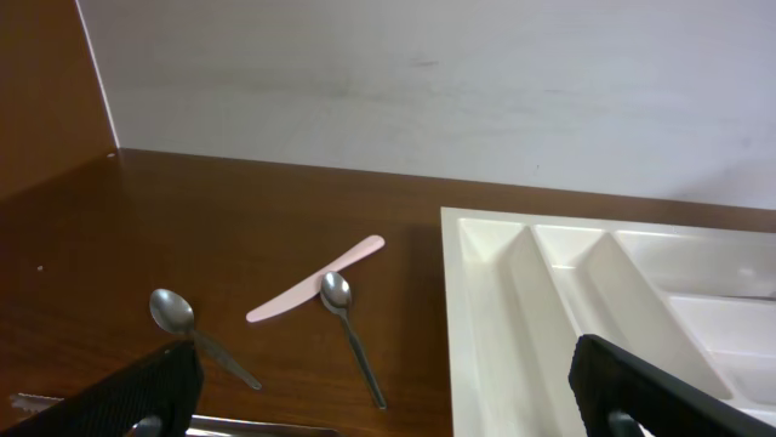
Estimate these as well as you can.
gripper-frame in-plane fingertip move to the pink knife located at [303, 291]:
8.1 centimeters to the left and 15.1 centimeters down
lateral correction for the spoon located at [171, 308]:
left
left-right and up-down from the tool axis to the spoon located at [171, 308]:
17.8 centimeters to the left and 13.4 centimeters down
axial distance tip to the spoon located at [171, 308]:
18.4 centimeters
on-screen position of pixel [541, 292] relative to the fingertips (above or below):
above
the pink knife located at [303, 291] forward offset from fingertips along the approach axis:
23.1 centimeters
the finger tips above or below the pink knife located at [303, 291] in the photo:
below
